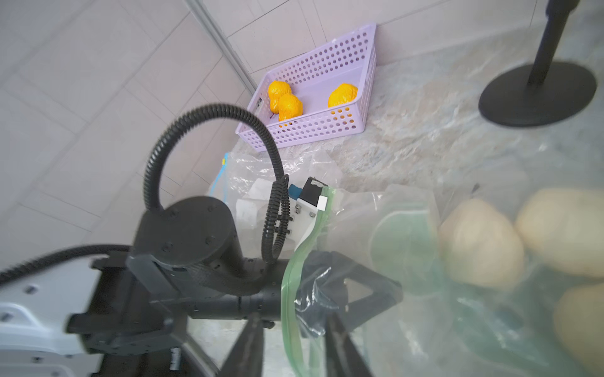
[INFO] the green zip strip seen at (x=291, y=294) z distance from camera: 18cm
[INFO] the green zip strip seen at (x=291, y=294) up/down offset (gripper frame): 6cm down
